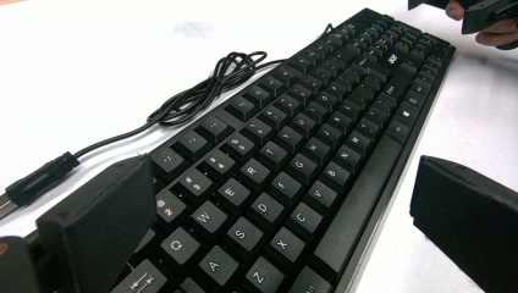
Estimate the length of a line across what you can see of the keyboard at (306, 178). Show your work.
True size ~ 13.1 cm
Endpoints: (189, 125), (382, 213)
Size in the image = sqrt((382 - 189)**2 + (213 - 125)**2) = 212 px
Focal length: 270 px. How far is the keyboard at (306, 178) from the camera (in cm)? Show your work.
Depth = focal length * true size / size in the image = 270 * 13.1 / 212 = 16.7 cm
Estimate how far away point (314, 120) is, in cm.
19.3
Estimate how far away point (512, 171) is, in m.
0.218
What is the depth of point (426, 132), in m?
0.234
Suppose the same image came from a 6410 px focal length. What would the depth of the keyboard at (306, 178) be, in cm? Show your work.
Depth = focal length * true size / size in the image = 6410 * 13.1 / 212 = 396.1 cm
